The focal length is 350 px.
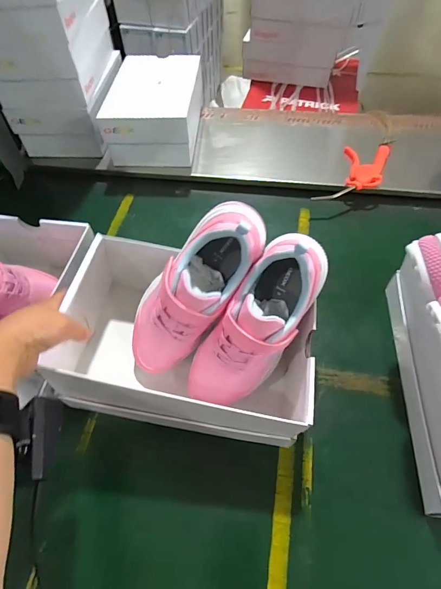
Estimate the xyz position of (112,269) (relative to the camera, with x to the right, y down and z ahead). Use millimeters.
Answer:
(-154, -35, 502)

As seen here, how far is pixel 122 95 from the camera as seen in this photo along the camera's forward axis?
27.72 inches

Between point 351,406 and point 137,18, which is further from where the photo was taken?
point 137,18

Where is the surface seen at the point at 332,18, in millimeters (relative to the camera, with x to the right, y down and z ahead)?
(336, -829, 1053)

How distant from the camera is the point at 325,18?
41.65 inches

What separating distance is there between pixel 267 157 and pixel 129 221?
0.399 metres

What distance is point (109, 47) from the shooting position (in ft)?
2.526

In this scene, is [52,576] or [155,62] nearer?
[52,576]

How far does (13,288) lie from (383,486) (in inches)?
20.76

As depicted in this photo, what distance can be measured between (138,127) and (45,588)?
2.265ft

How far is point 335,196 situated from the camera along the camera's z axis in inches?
25.51

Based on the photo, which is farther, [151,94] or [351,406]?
[151,94]

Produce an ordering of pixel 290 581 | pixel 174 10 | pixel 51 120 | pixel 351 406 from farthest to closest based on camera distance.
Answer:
pixel 174 10, pixel 51 120, pixel 351 406, pixel 290 581

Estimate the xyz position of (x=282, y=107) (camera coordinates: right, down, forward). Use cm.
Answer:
(20.0, -60.2, 112.9)

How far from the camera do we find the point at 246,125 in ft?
2.765

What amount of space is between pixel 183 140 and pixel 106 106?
16.2 cm

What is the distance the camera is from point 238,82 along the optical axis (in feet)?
7.964

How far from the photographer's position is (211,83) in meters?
2.243

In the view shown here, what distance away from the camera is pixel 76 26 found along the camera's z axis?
2.027 ft

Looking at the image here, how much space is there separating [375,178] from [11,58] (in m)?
0.678

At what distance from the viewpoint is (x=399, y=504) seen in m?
0.410

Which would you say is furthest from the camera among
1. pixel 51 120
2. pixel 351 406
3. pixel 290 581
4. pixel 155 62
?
pixel 155 62

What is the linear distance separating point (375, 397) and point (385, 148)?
521 mm
